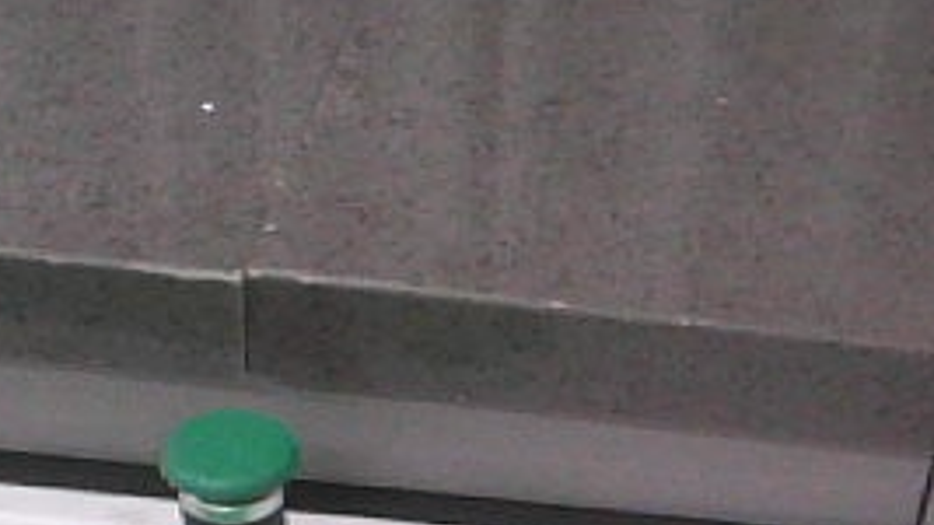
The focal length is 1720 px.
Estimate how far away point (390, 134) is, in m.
0.612
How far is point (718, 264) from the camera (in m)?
0.561
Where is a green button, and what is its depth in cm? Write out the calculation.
Position in the image: (222, 456)
Endpoints: (162, 458), (295, 458)
Size in the image = 295 - 162 = 133 px
Actual size ≈ 3.6 cm
Depth = focal length * actual size / size in the image = 1720 * 3.6 / 133 = 46.6 cm
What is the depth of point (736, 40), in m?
0.716
